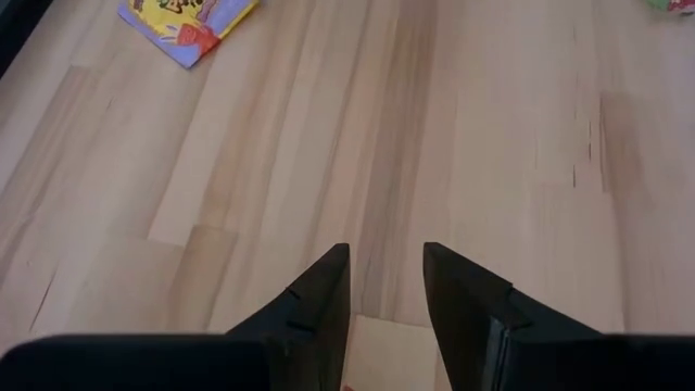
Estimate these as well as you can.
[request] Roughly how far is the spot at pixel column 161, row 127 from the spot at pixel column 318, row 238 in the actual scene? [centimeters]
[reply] 12.1cm.
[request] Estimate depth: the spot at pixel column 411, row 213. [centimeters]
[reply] 19.7cm.
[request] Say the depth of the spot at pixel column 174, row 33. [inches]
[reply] 9.3in.
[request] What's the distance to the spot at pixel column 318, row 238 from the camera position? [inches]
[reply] 7.5in.
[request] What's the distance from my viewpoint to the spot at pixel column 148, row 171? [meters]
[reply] 0.204m.
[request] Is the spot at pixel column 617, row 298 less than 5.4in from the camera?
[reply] No.
